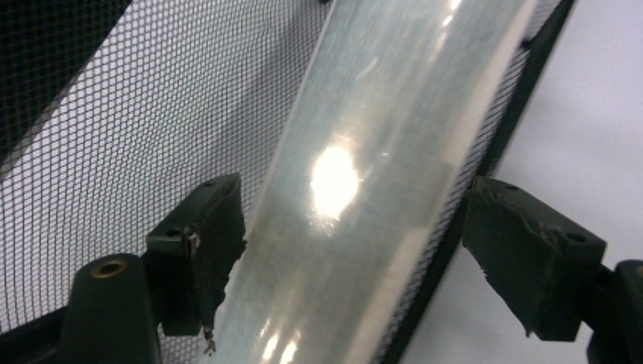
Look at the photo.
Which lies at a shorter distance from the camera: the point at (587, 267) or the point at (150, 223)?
point at (587, 267)
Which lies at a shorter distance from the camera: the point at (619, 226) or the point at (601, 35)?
point at (619, 226)
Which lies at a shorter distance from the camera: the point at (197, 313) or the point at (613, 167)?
point at (197, 313)
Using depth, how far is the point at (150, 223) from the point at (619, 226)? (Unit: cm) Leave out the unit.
27.1
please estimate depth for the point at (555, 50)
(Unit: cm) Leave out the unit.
19.1
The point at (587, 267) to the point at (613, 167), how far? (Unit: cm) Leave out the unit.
14.8
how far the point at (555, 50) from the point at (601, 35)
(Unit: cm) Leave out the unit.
2.5
